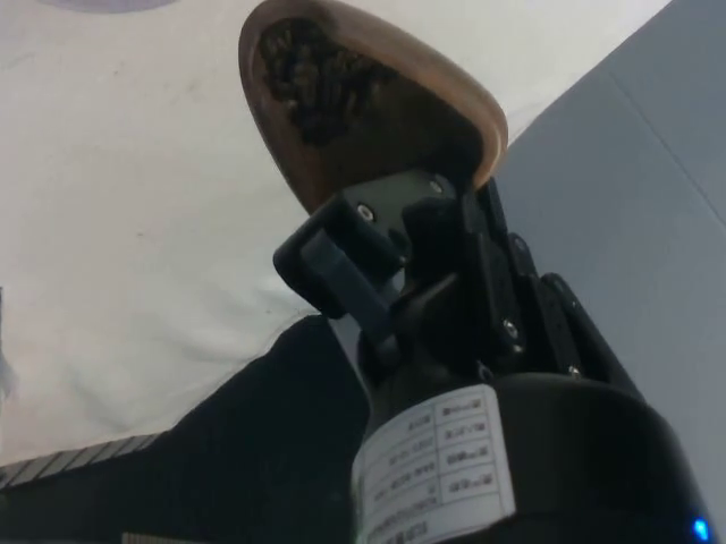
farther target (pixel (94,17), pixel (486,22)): pixel (486,22)
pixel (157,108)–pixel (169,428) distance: 76.2 centimetres
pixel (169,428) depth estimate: 107.7 centimetres
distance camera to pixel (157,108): 41.4 centimetres
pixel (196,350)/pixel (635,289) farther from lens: pixel (635,289)
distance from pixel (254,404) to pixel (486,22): 81.6 centimetres
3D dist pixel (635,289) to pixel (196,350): 76.1 centimetres
